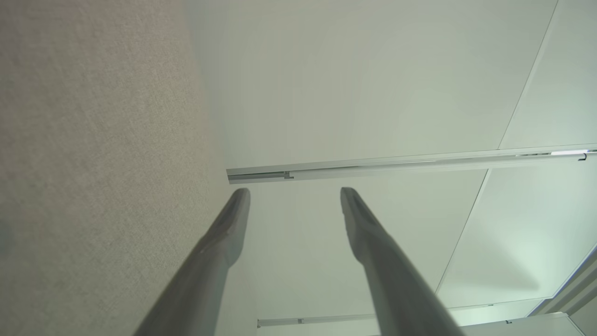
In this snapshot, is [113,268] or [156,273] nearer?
[113,268]

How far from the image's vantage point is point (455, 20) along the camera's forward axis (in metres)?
0.592

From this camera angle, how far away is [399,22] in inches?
23.54

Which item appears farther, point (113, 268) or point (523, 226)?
point (523, 226)

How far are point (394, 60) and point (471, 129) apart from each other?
1.243 feet

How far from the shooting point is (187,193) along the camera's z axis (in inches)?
11.00

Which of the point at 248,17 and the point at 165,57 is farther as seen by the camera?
the point at 248,17

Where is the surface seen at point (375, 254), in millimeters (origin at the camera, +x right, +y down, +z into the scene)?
(24, 24, 72)

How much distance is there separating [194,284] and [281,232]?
950mm

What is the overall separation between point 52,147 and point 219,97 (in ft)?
1.970

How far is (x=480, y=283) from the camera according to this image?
1.251 metres

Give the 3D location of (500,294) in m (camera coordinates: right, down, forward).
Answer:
(1.222, 0.702, 1.329)

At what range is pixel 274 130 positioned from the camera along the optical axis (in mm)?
747

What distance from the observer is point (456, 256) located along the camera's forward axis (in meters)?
1.113

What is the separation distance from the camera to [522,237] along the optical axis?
107.2 cm

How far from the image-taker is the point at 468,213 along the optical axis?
3.201 ft

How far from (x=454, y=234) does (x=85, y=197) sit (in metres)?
1.262

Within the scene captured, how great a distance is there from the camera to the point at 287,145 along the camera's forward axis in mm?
780

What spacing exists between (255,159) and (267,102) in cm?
20.2

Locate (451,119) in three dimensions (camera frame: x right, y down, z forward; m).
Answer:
(0.507, -0.198, 0.748)

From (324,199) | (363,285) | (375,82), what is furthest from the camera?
(363,285)

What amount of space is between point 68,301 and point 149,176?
0.361ft

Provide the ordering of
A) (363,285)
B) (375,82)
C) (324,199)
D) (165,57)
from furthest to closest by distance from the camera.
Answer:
(363,285) > (324,199) > (375,82) > (165,57)
